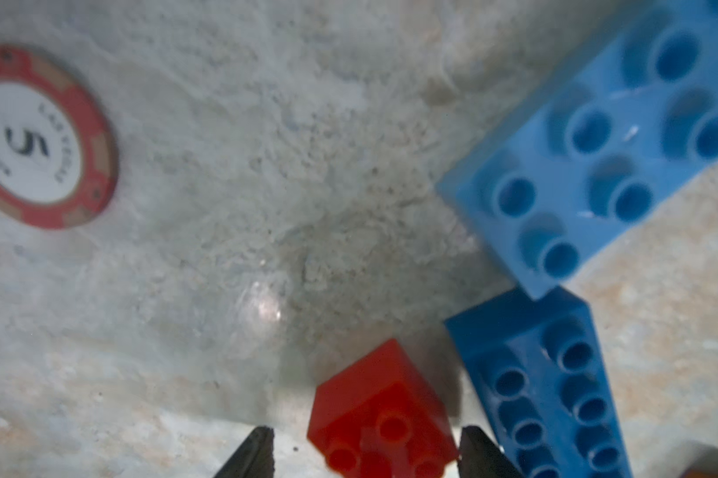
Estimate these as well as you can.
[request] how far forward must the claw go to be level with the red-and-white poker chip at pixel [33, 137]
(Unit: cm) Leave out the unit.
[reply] 1.8
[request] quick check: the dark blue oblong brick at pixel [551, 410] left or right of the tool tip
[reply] right
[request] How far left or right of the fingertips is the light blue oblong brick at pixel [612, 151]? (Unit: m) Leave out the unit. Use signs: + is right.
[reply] 0.048
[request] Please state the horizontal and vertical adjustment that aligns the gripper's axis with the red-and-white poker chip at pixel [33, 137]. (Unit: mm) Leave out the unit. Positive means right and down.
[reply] [-83, -82]
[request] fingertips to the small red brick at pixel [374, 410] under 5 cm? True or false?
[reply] True
